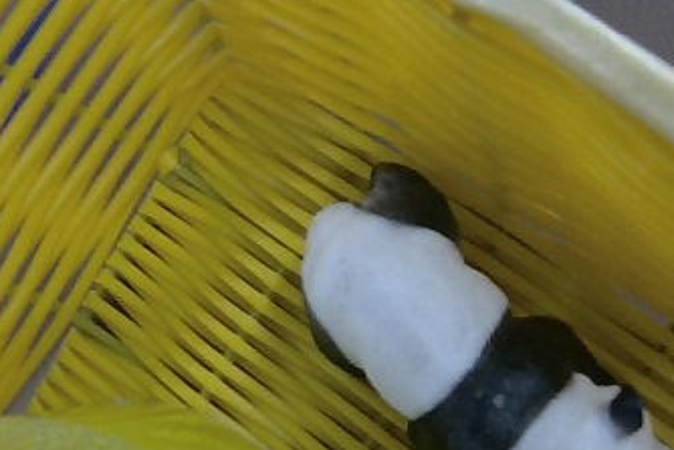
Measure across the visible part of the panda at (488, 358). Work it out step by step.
True span ≈ 3.2 cm
Edge pixels: (408, 439), (532, 315)
Span in pixels = √((532 - 408)² + (439 - 315)²) = 175 px
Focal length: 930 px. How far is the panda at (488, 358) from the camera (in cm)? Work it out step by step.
Depth = focal length · true span / span in pixels = 930 · 3.2 / 175 = 17.0 cm
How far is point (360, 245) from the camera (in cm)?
16.9
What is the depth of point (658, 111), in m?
0.13
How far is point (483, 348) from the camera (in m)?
0.16
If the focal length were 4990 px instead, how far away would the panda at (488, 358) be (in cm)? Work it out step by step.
Depth = focal length · true span / span in pixels = 4990 · 3.2 / 175 = 91.2 cm
